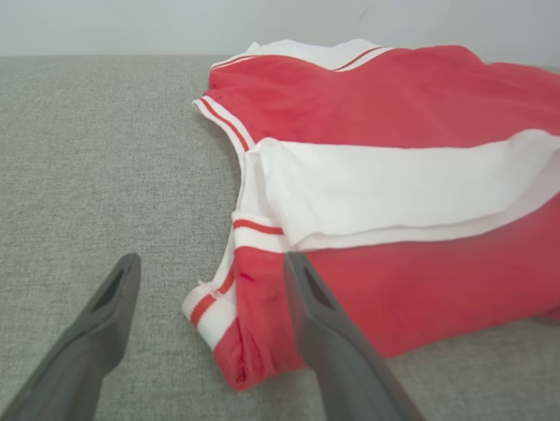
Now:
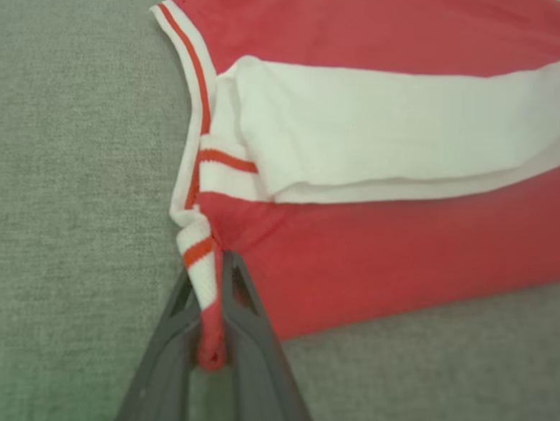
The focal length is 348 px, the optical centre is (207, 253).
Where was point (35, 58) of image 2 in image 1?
[102, 175]
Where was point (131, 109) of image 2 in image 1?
[189, 225]
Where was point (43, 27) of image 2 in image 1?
[107, 143]
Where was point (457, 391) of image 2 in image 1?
out of view
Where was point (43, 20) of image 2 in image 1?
[106, 136]
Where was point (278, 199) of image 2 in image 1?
moved
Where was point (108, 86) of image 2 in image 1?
[167, 202]
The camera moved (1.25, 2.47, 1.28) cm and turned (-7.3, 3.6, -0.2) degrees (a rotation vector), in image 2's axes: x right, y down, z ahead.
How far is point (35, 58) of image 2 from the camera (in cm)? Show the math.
Match in image 1: (102, 175)
Lens distortion: small
Corrected for the turn = (102, 175) rotated by (7.3, -3.6, 0.2) degrees = (73, 124)
Parallax in y = 124 - 58 = 66 px
Pixels from centre = 124 - 253 = -129 px
Depth = (focal length * move down - pixels from centre * move ahead) / parallax = (348 * 2.47 - (-129) * 1.28) / 66 = (859.56 - (-165.12)) / 66 = 1024.68 / 66 = 15.5 cm
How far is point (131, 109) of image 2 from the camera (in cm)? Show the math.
Match in image 1: (189, 225)
Lens distortion: small
Corrected for the turn = (189, 225) rotated by (7.3, -3.6, 0.2) degrees = (167, 179)
Parallax in y = 179 - 109 = 70 px
Pixels from centre = 179 - 253 = -74 px
Depth = (focal length * move down - pixels from centre * move ahead) / parallax = (348 * 2.47 - (-74) * 1.28) / 70 = (859.56 - (-94.72)) / 70 = 954.28 / 70 = 13.6 cm
